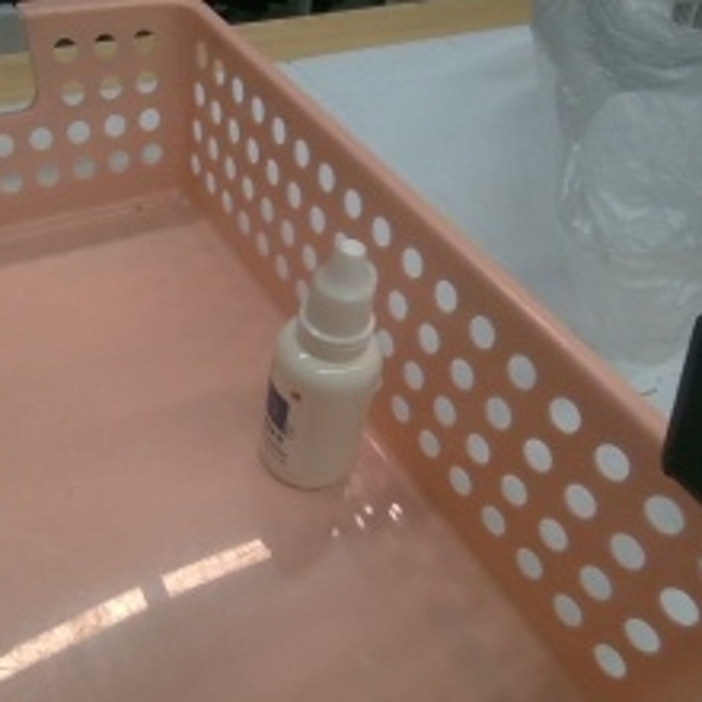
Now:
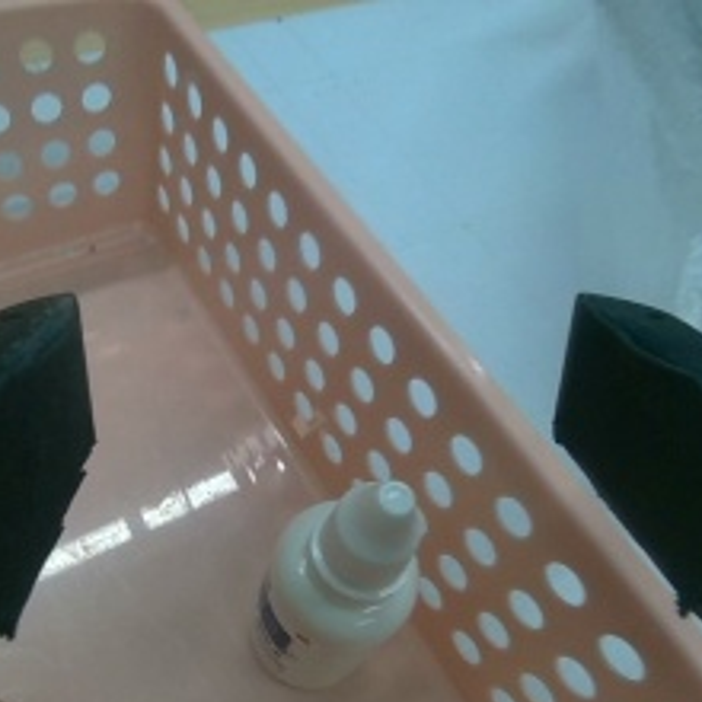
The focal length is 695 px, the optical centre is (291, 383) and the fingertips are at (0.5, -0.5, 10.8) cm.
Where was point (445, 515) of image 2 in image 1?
[405, 325]
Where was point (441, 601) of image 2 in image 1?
[408, 409]
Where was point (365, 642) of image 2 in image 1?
[347, 396]
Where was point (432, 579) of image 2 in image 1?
[400, 392]
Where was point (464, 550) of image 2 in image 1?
[420, 348]
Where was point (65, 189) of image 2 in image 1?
[120, 156]
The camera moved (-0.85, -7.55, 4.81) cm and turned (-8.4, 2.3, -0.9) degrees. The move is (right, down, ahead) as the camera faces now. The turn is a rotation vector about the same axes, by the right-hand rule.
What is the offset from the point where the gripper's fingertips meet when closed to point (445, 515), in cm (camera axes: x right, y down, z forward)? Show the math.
Match in image 1: (405, 325)
Lens distortion: small
Corrected for the turn = (405, 325) rotated by (8.4, -2.3, 0.9) degrees = (380, 223)
Parallax in y = 223 − 515 = -292 px
Pixels from centre = 223 − 383 = -160 px
Depth = (focal length × move down − pixels from centre × move ahead) ÷ parallax = (695 × (-7.55) − (-160) × 4.81) ÷ (-292) = (-5247.25 − (-769.6)) ÷ (-292) = -4477.65 ÷ (-292) = 15.3 cm
Right of the camera = (x − centre x) × depth ÷ focal length = (445 − 291) × 15.3 ÷ 695 = 3.4 cm
Down from the camera = (y − centre y) × depth ÷ focal length = (515 − 383) × 15.3 ÷ 695 = 2.9 cm
From the fingertips = (right, down, depth) − fingertips = (3.4, 2.9, 15.3) − (0.5, -0.5, 10.8) = (2.9, 3.4, 4.5) cm
If I closed now, would that point be between the fingertips? no
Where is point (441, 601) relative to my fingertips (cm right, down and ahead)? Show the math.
Match in image 1: (408, 409)
Lens distortion: small
Corrected for the turn = (408, 409) rotated by (8.4, -2.3, 0.9) degrees = (380, 309)
Parallax in y = 309 − 601 = -292 px
Pixels from centre = 309 − 383 = -74 px
Depth = (focal length × move down − pixels from centre × move ahead) ÷ parallax = (695 × (-7.55) − (-74) × 4.81) ÷ (-292) = (-5247.25 − (-355.94)) ÷ (-292) = -4891.31 ÷ (-292) = 16.8 cm
Right of the camera = (x − centre x) × depth ÷ focal length = (441 − 291) × 16.8 ÷ 695 = 3.6 cm
Down from the camera = (y − centre y) × depth ÷ focal length = (601 − 383) × 16.8 ÷ 695 = 5.3 cm
From the fingertips = (right, down, depth) − fingertips = (3.6, 5.3, 16.8) − (0.5, -0.5, 10.8) = (3.1, 5.8, 6.0) cm
If I closed now, would that point be between the fingertips? no
